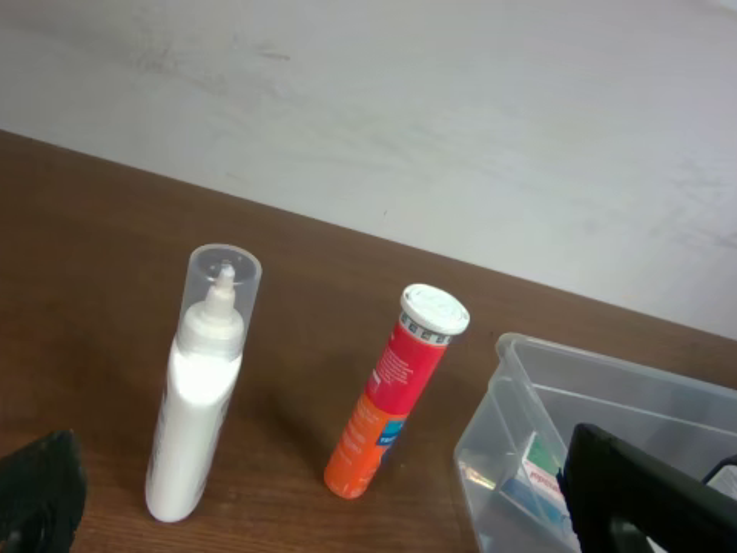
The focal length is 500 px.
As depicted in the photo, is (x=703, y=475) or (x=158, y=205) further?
(x=158, y=205)

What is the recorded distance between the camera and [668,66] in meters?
0.588

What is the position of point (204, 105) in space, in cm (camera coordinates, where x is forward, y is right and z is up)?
(54.5, -18.3, 19.2)

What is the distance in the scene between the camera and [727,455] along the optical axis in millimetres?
391

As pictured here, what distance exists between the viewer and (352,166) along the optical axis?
601 mm

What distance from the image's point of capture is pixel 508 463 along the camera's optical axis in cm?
29.2

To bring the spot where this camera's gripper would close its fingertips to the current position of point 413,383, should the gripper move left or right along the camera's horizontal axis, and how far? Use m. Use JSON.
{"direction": "right", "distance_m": 0.031}

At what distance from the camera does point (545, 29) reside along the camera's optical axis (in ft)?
1.810

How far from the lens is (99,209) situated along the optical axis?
1.515ft

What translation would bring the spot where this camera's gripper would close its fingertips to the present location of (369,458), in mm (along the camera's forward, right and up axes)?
(187, 9, -69)

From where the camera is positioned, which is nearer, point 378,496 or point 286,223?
point 378,496

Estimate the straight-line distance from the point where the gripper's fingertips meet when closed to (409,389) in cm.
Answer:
16.9

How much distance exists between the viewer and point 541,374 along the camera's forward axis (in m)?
0.331

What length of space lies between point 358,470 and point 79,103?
49.8 cm

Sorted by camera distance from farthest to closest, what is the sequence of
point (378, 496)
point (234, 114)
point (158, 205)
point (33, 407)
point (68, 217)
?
point (234, 114) → point (158, 205) → point (68, 217) → point (378, 496) → point (33, 407)

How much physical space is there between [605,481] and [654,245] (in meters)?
0.717

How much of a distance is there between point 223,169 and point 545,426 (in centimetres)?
46.4

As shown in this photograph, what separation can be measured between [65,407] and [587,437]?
284 mm

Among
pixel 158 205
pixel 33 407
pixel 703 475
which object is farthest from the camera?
pixel 158 205

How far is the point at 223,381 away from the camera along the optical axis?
0.656ft

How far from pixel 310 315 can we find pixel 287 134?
0.242 metres

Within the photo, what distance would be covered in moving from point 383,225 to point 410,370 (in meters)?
0.407

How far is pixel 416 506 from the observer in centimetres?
31.0

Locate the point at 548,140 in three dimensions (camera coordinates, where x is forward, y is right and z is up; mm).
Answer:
(615, 215, 163)

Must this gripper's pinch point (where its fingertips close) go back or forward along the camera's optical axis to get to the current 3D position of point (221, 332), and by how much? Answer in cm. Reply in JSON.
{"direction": "forward", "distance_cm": 10.1}

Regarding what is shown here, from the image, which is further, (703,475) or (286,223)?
(286,223)

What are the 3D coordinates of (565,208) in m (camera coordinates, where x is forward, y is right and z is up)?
(0.662, 0.252, 0.088)
